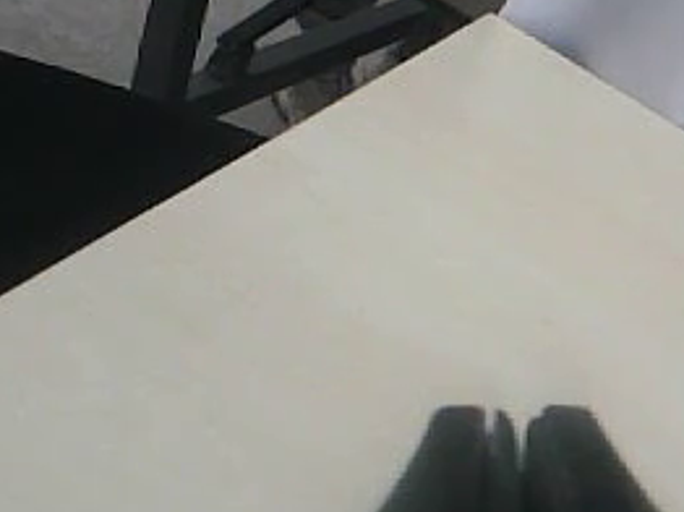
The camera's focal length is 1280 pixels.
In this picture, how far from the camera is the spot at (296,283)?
47.1 centimetres.

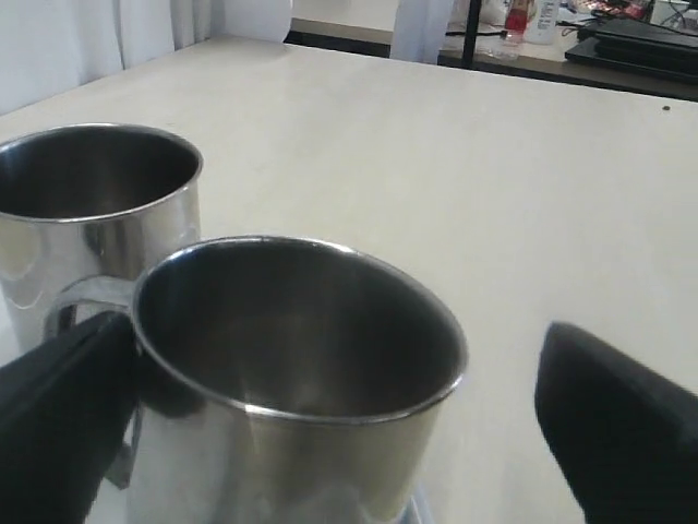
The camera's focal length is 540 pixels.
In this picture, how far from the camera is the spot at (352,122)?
51.6 centimetres.

